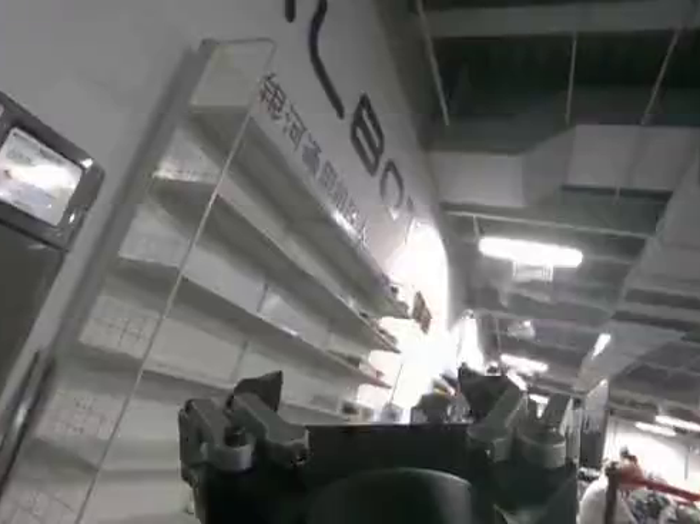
The camera depth at the spot at (16,217) is 611 millimetres.
The camera depth at the spot at (3,248) is 604 millimetres.
The camera depth at the spot at (13,153) is 590 millimetres.
The camera depth at the spot at (3,288) is 615 millimetres.
The camera depth at the spot at (64,225) is 688 millimetres.
